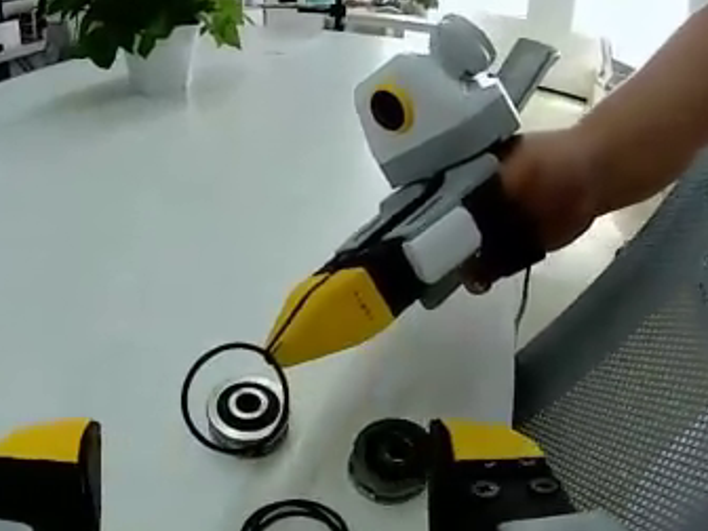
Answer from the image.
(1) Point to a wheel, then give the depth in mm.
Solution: [245, 407], 210 mm
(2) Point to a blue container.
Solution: This image doesn't seem to have a blue container in it.
